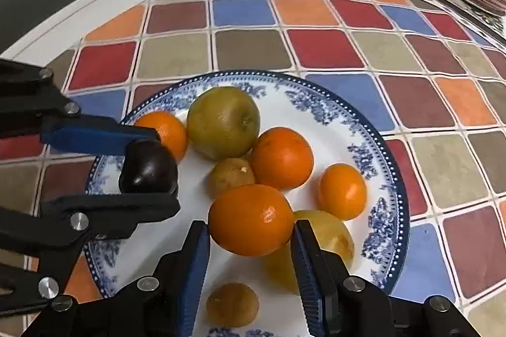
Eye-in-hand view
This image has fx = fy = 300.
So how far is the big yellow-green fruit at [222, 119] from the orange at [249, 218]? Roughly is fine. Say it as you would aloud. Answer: eighty-two millimetres
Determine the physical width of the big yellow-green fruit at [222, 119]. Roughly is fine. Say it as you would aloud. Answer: forty-seven millimetres
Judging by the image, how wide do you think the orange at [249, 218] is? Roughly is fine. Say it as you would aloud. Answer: thirty-four millimetres
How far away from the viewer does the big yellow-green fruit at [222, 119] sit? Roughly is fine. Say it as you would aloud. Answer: one hundred seventy-seven millimetres
